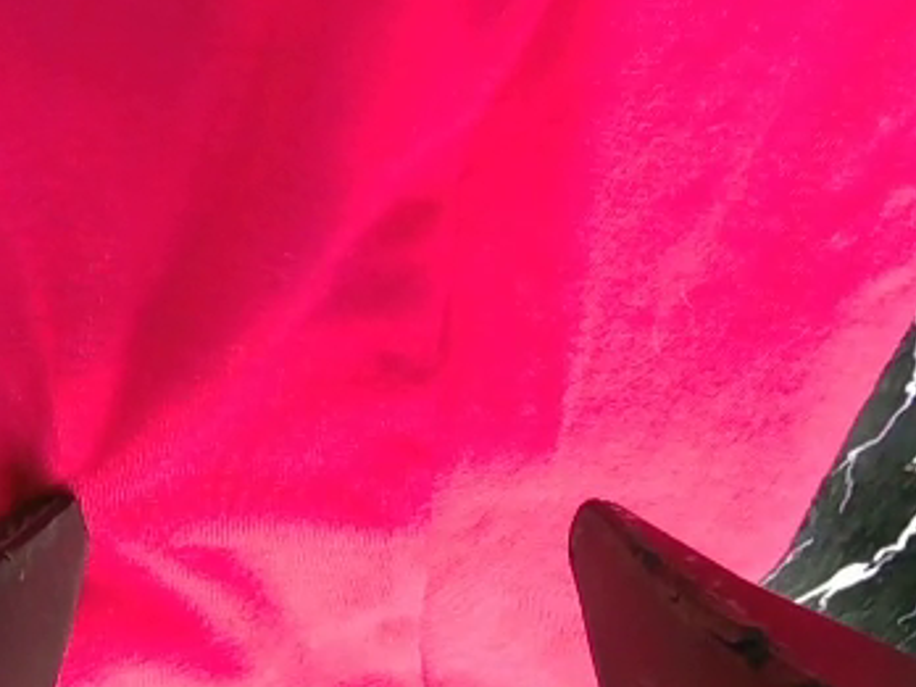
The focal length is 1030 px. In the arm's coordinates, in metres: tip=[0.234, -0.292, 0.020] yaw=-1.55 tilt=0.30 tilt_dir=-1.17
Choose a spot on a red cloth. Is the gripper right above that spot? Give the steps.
Red cloth: pixel (340, 156)
Where the gripper would land: (312, 509)
Gap right in the image ≈ 0.005 m
Gap up in the image ≈ 0.056 m
Image right, in the arm's axes = (cos(yaw), sin(yaw)) = (cos(-1.55), sin(-1.55)) = (0.021, -1.000)
Image up, in the arm's axes = (-sin(yaw), cos(yaw)) = (1.000, 0.021)
Move = gap right × image right + gap up × image up = 0.005 × (0.021, -1.000) + 0.056 × (1.000, 0.021) = (0.056, -0.004) m
Target = tip + move = (0.234, -0.292) + (0.056, -0.004) = (0.290, -0.296) m
Distance to move = √(0.056² + (-0.004)²) = 0.056 m
Lined up (within 0.02 m)? 0.056 ≥ 0.02, so no
